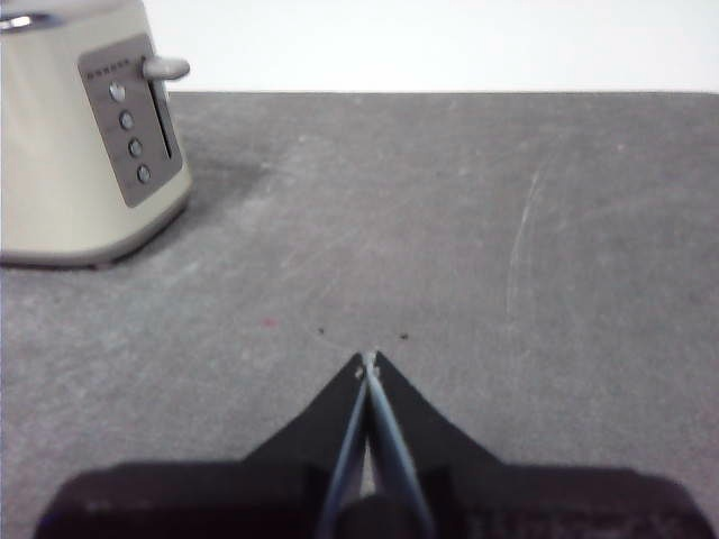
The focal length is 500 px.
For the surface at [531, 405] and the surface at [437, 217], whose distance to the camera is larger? The surface at [437, 217]
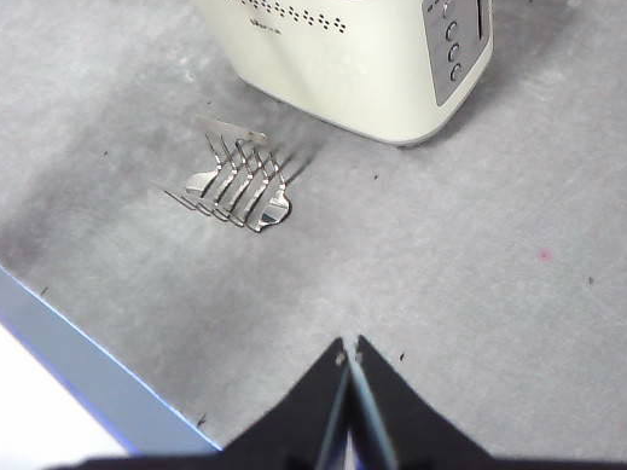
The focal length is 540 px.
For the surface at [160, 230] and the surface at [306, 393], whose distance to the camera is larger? The surface at [160, 230]
